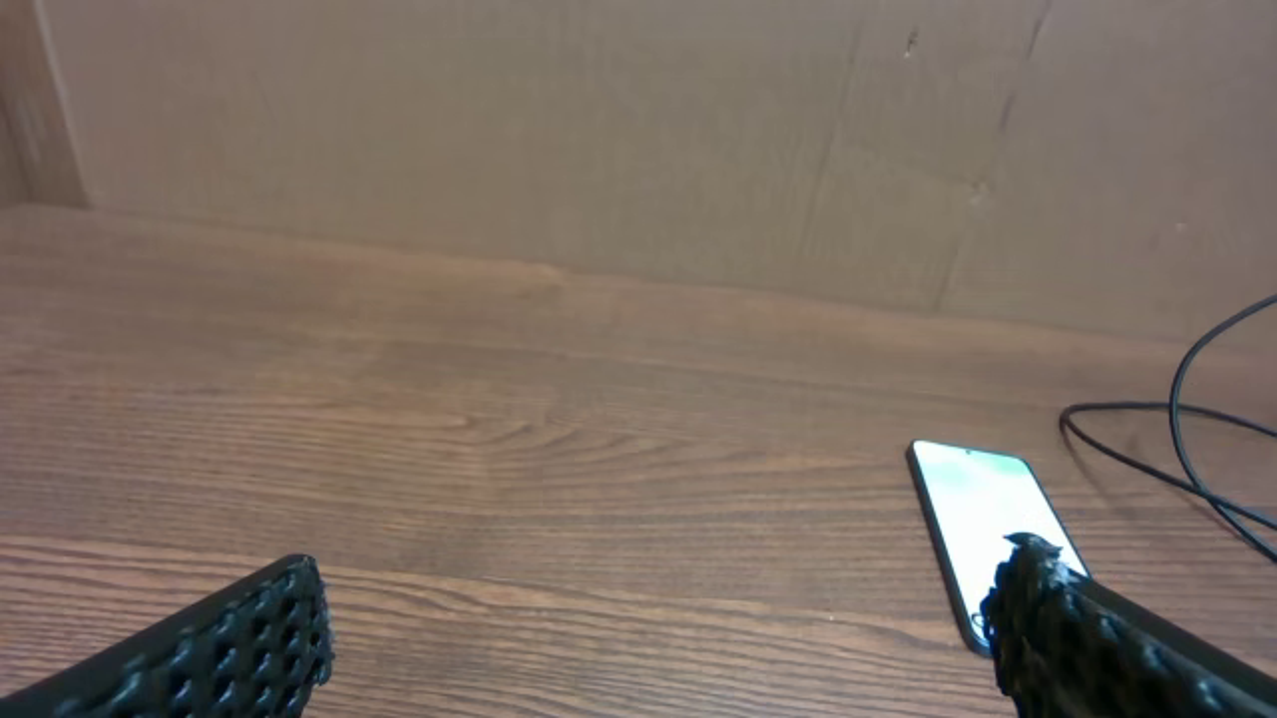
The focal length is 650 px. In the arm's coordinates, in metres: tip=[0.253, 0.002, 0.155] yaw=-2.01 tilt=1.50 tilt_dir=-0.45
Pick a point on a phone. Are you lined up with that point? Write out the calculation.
Phone: at (982, 497)
Where the gripper would land if lowered vertically: below the picture
Offset right in the picture ≈ 0.226 m
Offset up in the picture ≈ 0.224 m
Picture right, in the arm's axes = (cos(yaw), sin(yaw)) = (cos(-2.01), sin(-2.01)) = (-0.425, -0.905)
Picture up, in the arm's axes = (-sin(yaw), cos(yaw)) = (0.905, -0.425)
Move = offset right × picture right + offset up × picture up = 0.226 × (-0.425, -0.905) + 0.224 × (0.905, -0.425) = (0.107, -0.300) m
Goal = tip + move = (0.253, 0.002) + (0.107, -0.300) = (0.360, -0.298) m
Distance to move = √(0.107² + (-0.300)²) = 0.319 m
Lined up (within 0.02 m)? 0.319 ≥ 0.02, so no
